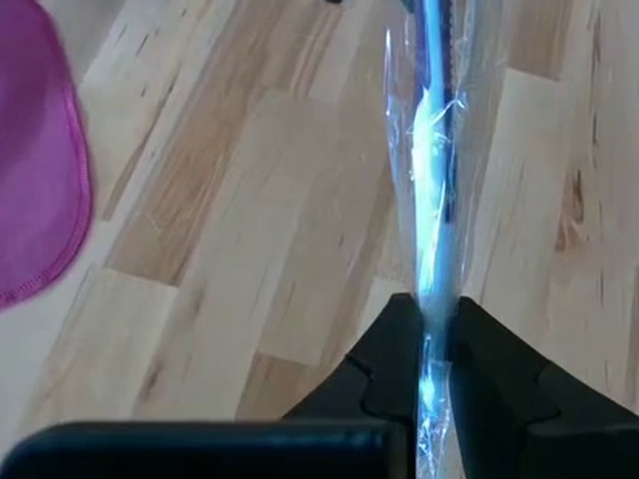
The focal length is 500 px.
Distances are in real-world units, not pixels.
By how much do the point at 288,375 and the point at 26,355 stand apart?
117 mm

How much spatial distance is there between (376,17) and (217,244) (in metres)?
0.165

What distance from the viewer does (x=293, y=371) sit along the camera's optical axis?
0.233 meters

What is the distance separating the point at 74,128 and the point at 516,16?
26.2 centimetres

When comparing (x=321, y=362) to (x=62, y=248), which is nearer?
(x=321, y=362)

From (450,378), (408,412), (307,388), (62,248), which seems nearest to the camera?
(408,412)

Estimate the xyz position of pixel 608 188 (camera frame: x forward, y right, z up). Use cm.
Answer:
(25.8, 16.0, 2.8)

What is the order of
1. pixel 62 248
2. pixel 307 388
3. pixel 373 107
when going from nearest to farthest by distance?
pixel 307 388, pixel 62 248, pixel 373 107

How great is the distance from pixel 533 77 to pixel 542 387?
0.266 meters

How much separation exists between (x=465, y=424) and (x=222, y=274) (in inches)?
7.27

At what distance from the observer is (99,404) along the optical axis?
0.762 ft

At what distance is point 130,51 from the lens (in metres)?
0.292

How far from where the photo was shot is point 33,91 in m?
0.279

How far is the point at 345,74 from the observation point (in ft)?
0.934

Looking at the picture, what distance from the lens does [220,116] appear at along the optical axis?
27.8 cm

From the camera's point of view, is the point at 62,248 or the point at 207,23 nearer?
the point at 62,248

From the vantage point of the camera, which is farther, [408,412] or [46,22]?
[46,22]

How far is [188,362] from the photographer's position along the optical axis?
237 millimetres

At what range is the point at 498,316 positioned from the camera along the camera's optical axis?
0.238 metres

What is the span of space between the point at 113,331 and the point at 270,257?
0.257ft

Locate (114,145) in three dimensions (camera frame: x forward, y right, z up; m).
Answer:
(0.273, -0.105, 0.049)

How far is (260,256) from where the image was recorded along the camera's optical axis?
0.252 m

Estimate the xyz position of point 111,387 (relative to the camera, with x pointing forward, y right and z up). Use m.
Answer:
(0.235, -0.091, -0.066)
